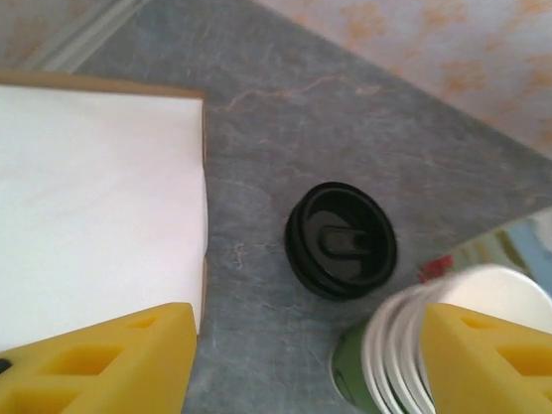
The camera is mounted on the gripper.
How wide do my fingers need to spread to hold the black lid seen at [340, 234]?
3.4 inches.
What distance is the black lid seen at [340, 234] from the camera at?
12.4 inches.
